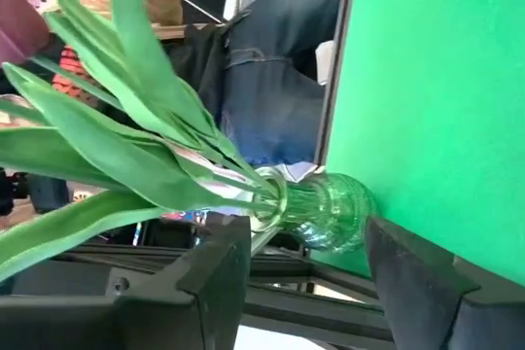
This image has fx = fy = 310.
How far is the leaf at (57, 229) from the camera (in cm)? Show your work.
Actual size ≈ 1.5 cm
Edge pixels: (50, 212), (66, 249)
Apparent size = sqrt((66 - 50)^2 + (249 - 212)^2) = 40 px
Distance = focal length * actual size / apparent size = 310 * 1.5 / 40 = 11.6 cm
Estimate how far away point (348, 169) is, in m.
0.350
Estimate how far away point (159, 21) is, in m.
0.757
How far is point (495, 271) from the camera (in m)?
0.239
